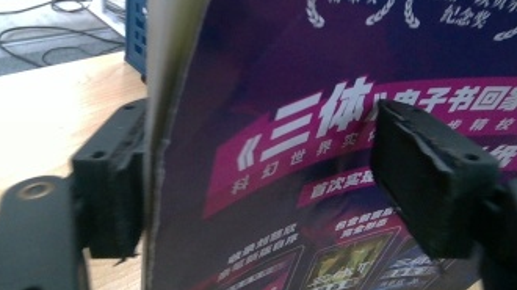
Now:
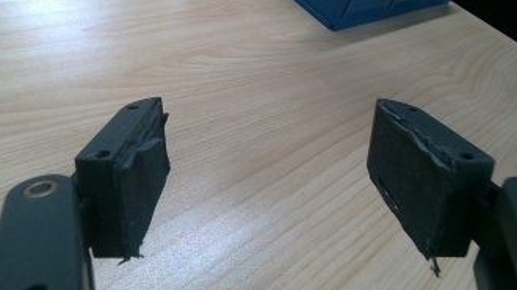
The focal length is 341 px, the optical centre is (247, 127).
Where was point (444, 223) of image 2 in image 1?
on the gripper
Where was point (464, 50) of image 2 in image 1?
hidden
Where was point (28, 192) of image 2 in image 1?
on the gripper
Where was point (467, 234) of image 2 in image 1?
on the gripper
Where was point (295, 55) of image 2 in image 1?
hidden
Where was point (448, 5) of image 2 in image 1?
hidden
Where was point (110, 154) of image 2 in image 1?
on the gripper
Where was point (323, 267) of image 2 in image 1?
out of view
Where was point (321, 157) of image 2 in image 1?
out of view
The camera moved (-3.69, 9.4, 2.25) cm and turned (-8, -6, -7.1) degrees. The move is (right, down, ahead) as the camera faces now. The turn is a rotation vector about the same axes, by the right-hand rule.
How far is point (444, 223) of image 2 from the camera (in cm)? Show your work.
Same point in image 1: it moves with the camera, so can't triangulate
Depth by eye ≈ 7.4 cm
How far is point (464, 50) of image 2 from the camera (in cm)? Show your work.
Same point in image 1: hidden, so can't triangulate
Depth by eye ≈ 37.7 cm
